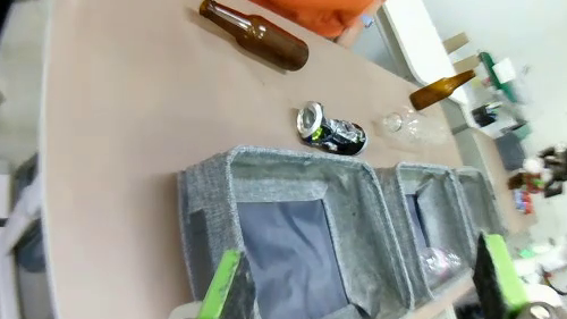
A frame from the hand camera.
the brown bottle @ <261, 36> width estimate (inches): 2.1
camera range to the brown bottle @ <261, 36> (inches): 22.8
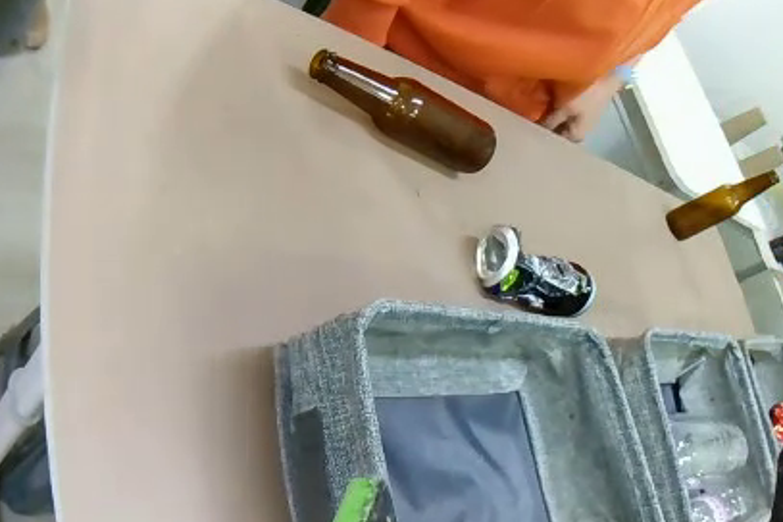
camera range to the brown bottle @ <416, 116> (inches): 22.8
